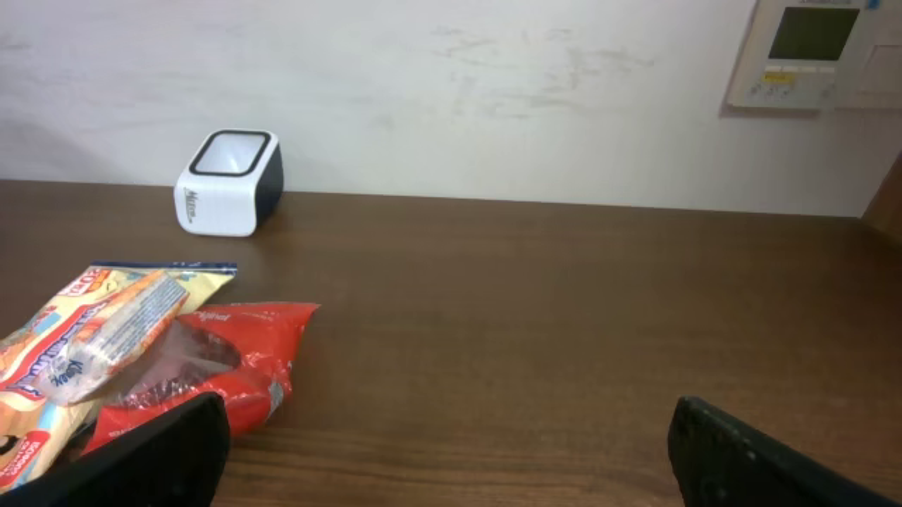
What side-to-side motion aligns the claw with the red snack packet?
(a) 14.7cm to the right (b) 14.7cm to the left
b
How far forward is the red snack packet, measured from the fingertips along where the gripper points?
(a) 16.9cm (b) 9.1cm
a
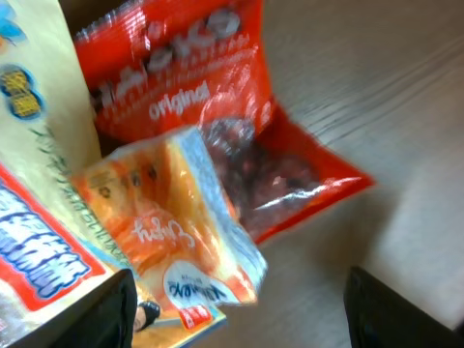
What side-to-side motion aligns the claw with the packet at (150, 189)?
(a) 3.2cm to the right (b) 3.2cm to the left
b
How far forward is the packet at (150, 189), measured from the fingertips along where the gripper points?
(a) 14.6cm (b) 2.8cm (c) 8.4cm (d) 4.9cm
b
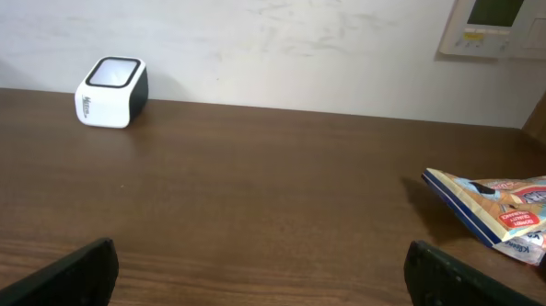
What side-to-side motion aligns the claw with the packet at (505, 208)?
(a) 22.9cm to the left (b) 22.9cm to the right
b
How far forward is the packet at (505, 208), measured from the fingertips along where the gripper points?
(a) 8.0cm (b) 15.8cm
b
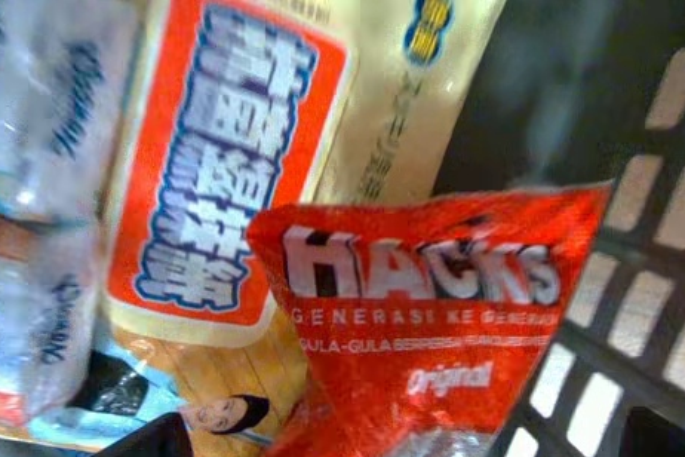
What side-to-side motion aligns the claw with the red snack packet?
0.4cm to the right
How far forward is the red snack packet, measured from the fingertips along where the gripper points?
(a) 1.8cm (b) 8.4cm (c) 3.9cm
c
